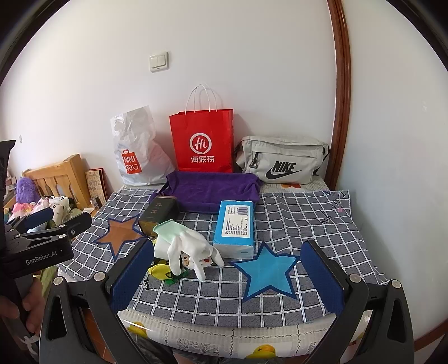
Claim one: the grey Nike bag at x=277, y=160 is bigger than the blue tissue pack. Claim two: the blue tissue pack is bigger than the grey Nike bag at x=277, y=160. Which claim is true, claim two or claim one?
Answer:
claim one
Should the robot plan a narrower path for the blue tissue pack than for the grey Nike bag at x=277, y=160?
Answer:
yes
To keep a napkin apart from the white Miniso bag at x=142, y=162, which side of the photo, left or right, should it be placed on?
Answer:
right
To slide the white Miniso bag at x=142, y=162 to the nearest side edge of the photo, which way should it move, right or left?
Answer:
left
